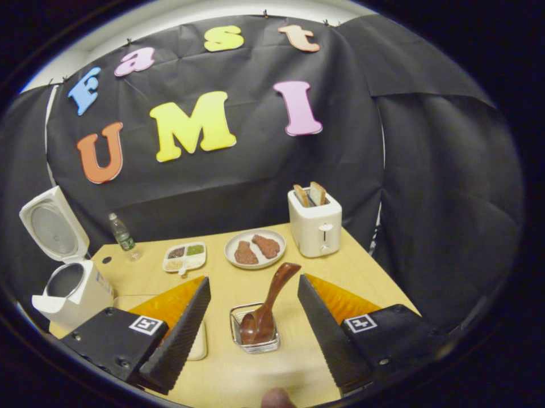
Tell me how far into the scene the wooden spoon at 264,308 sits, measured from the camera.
About 265 mm
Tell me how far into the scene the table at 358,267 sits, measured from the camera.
About 466 mm
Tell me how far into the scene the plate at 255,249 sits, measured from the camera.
About 607 mm
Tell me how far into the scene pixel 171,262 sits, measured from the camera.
About 545 mm
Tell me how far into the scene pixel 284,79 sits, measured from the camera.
About 674 mm
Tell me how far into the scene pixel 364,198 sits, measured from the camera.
About 928 mm
